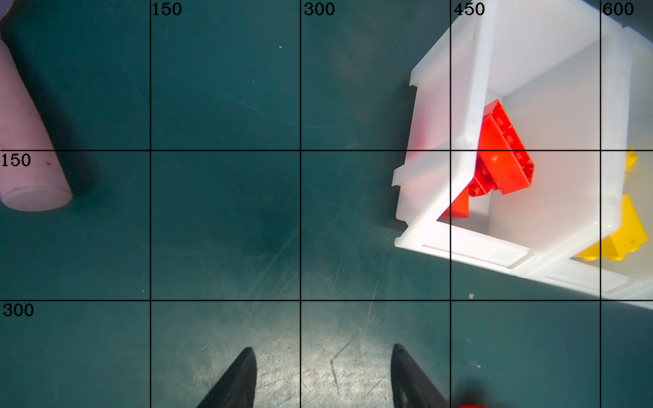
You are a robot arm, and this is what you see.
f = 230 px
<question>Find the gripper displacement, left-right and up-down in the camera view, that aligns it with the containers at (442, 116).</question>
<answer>right 0.085 m; up 0.078 m</answer>
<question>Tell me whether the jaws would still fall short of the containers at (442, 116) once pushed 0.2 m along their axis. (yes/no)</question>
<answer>no</answer>
